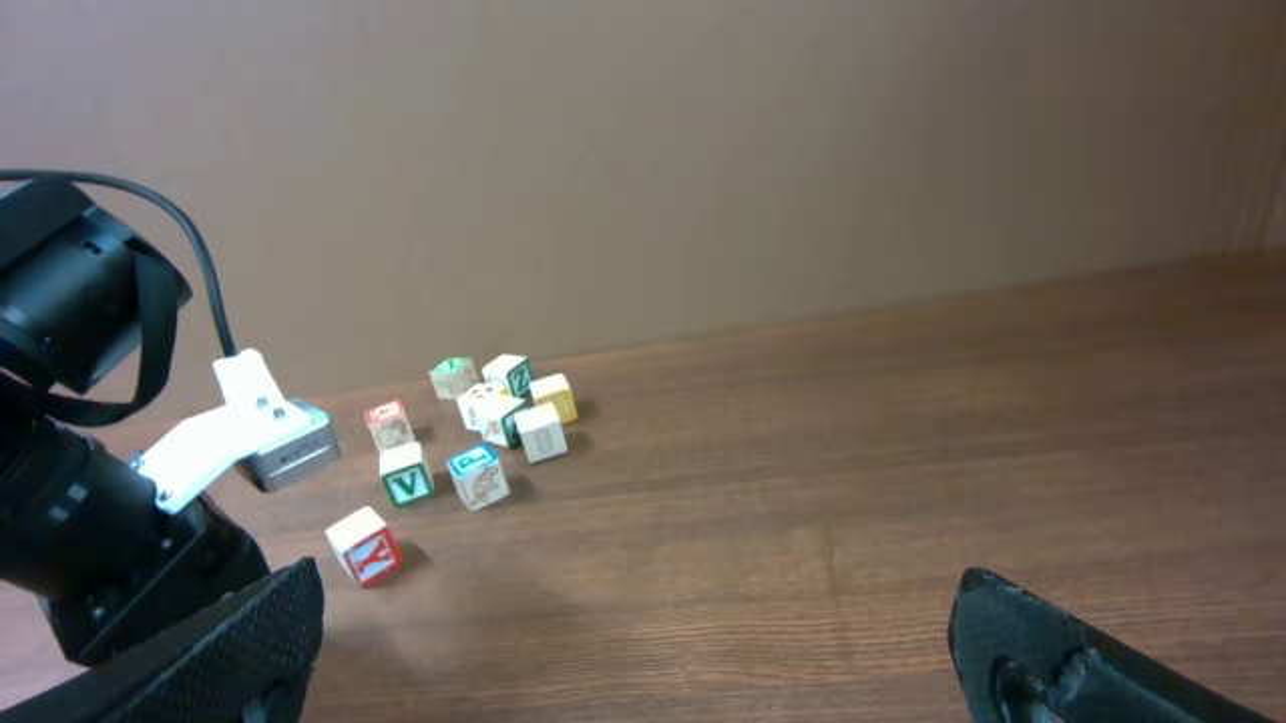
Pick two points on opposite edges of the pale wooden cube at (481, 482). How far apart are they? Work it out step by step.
Actual size ≈ 3.9 cm
Opposite edges: (467, 449), (490, 503)
Apparent size = √((490 − 467)² + (503 − 449)²) = 59 px
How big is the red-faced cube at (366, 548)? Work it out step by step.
Actual size ≈ 4.3 cm
Opposite edges: (347, 516), (383, 577)
Apparent size = √((383 − 347)² + (577 − 516)²) = 71 px
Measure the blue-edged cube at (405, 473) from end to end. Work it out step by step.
Actual size ≈ 3.8 cm
Opposite edges: (397, 448), (414, 500)
Apparent size = √((414 − 397)² + (500 − 448)²) = 55 px
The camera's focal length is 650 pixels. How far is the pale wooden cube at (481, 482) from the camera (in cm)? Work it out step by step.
Depth = focal length × actual size ÷ apparent size = 650 × 3.9 ÷ 59 = 43.0 cm
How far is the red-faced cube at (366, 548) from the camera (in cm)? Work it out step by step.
Depth = focal length × actual size ÷ apparent size = 650 × 4.3 ÷ 71 = 39.4 cm
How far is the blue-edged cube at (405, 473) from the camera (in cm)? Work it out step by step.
Depth = focal length × actual size ÷ apparent size = 650 × 3.8 ÷ 55 = 44.9 cm
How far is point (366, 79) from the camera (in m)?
0.543
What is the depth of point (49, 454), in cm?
24.1
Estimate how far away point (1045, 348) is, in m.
0.494
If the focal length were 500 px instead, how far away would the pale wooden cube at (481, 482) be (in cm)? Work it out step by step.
Depth = focal length × actual size ÷ apparent size = 500 × 3.9 ÷ 59 = 33.1 cm
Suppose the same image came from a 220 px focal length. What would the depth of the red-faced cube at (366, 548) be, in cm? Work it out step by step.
Depth = focal length × actual size ÷ apparent size = 220 × 4.3 ÷ 71 = 13.3 cm
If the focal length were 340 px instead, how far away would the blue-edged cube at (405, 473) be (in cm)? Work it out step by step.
Depth = focal length × actual size ÷ apparent size = 340 × 3.8 ÷ 55 = 23.5 cm
